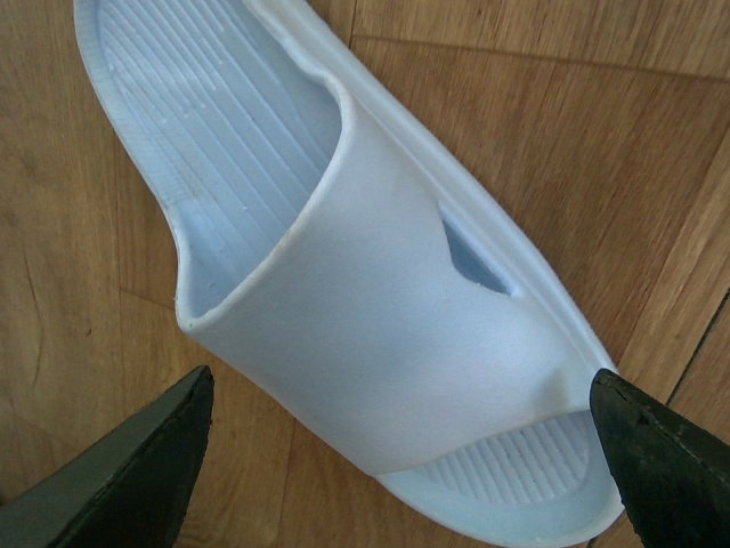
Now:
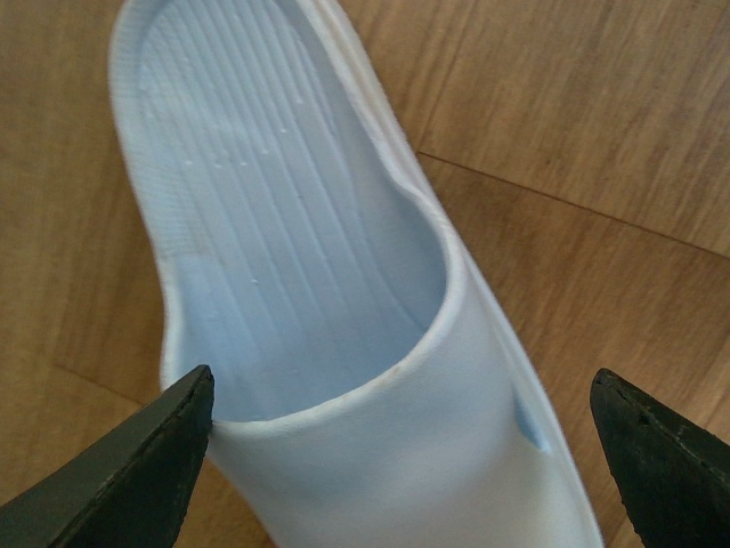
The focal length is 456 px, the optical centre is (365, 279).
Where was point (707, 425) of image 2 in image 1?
[693, 275]
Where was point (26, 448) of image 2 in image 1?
[119, 356]
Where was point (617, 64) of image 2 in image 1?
out of view
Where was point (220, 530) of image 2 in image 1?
[261, 411]
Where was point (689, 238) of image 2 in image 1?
[650, 63]
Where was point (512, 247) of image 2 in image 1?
[456, 114]
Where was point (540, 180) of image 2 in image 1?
[473, 36]
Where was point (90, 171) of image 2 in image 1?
[104, 122]
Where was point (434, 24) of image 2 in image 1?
out of view
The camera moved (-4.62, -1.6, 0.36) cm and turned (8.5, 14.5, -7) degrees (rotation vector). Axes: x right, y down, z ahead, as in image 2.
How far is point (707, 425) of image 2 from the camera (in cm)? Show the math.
Match in image 1: (693, 275)
Lens distortion: small
Without the rotation = (693, 275) rotated by (-8.5, -14.5, 7) degrees = (540, 368)
Disparity in x = 540 − 707 = -167 px
Pixels from centre = 540 − 365 = 175 px
Depth = (focal length × move right − pixels from centre × move ahead) ÷ disparity = (456 × (-4.62) − 175 × 0.36) ÷ (-167) = (-2106.72 − 63) ÷ (-167) = -2169.72 ÷ (-167) = 13.0 cm
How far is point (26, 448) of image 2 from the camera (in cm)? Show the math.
Match in image 1: (119, 356)
Lens distortion: small
Without the rotation = (119, 356) rotated by (-8.5, -14.5, 7) degrees = (-87, 405)
Disparity in x = -87 − 26 = -113 px
Pixels from centre = -87 − 365 = -452 px
Depth = (focal length × move right − pixels from centre × move ahead) ÷ disparity = (456 × (-4.62) − (-452) × 0.36) ÷ (-113) = (-2106.72 − (-162.72)) ÷ (-113) = -1944 ÷ (-113) = 17.2 cm
